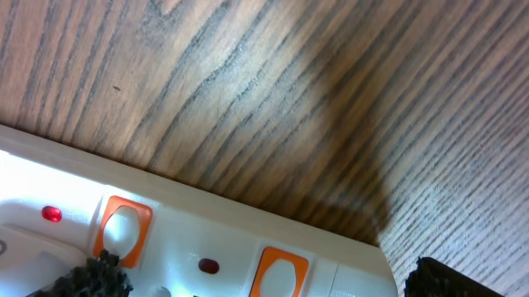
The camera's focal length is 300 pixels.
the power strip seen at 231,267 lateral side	Left.
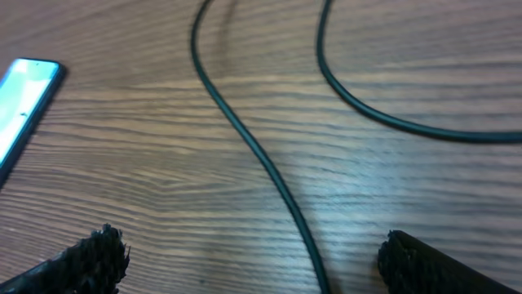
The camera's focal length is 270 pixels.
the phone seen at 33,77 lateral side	Left.
